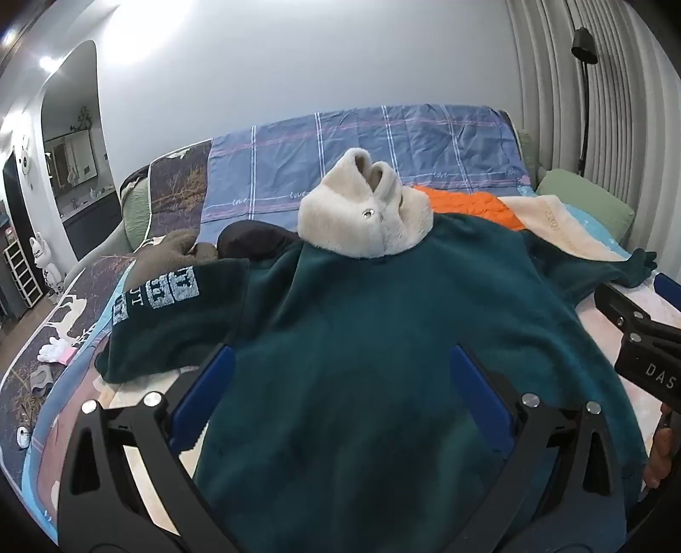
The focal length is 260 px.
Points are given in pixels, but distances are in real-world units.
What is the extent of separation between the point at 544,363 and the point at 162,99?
1933 millimetres

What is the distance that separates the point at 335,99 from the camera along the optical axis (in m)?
1.09

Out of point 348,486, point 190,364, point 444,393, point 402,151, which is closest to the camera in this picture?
point 348,486

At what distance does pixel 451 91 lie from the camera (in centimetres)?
106.4

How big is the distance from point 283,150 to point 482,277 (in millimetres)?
1013

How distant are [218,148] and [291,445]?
1.29 metres

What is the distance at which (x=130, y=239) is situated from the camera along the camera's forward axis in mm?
1187

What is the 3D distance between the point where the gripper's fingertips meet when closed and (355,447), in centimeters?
17.7

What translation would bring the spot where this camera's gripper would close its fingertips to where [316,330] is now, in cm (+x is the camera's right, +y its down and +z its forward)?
(-3.1, 4.5, 23.5)

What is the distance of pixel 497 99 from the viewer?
3.508 ft

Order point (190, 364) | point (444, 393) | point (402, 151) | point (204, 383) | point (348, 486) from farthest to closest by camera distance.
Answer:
point (402, 151) → point (190, 364) → point (444, 393) → point (348, 486) → point (204, 383)

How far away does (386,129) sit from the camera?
1033 mm

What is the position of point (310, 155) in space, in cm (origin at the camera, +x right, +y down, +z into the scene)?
(-12.5, -51.8, 105.4)

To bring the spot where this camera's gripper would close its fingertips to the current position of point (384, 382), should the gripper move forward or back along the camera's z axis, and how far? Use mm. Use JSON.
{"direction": "forward", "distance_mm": 155}

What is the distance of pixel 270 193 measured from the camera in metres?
1.06

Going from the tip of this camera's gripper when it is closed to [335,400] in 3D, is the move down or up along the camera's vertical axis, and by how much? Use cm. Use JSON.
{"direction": "down", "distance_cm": 11.2}

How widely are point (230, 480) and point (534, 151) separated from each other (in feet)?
6.21

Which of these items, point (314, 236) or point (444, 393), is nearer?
point (444, 393)

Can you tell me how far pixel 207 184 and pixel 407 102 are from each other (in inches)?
42.18

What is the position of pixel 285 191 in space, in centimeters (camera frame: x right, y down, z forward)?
(-22.6, -35.0, 105.5)

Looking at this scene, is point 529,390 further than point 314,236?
No

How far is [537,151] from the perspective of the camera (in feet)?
3.67

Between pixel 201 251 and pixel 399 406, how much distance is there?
1.588ft

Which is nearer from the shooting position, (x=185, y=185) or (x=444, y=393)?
(x=444, y=393)

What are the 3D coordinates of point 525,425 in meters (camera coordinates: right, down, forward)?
(0.057, 0.046, 0.054)

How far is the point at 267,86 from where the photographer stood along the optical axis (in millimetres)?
1055

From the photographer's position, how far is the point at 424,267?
39.0cm
